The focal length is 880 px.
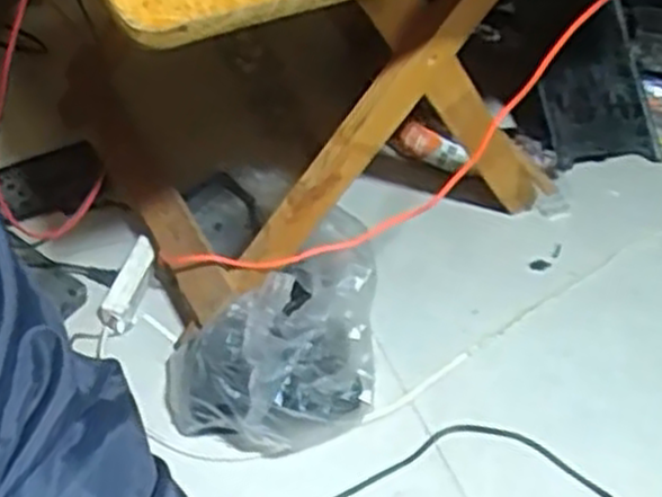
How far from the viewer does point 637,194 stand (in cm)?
122.9

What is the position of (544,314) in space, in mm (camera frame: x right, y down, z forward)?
(253, 78, 1088)

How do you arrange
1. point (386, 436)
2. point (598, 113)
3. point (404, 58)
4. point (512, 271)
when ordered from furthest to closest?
point (598, 113)
point (512, 271)
point (386, 436)
point (404, 58)

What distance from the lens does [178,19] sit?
524mm

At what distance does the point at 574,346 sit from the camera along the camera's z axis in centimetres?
106.5

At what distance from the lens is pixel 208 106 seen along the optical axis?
4.134ft

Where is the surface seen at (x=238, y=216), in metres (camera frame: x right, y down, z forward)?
(-0.117, -0.040, 1.099)

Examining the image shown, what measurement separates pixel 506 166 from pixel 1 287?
89.6 cm

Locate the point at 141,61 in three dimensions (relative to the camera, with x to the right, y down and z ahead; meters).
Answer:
(-0.287, -0.283, 1.295)

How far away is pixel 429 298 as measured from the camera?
1.09 meters

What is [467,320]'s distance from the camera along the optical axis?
1.08 m

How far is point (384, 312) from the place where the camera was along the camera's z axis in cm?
106.9

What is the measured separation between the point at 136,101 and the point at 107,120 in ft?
0.45

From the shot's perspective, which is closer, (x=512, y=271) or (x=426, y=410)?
(x=426, y=410)

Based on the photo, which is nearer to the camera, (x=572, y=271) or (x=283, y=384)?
(x=283, y=384)

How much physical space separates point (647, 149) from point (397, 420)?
1.874 ft

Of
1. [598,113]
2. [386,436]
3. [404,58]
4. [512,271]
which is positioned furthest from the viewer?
[598,113]

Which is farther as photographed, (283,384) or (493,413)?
(493,413)

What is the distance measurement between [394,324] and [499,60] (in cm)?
49.9

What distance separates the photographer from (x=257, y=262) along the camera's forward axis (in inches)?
36.29

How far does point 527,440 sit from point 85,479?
760mm

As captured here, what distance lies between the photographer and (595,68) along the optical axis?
125.2 centimetres

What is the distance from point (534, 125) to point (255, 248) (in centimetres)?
47.1
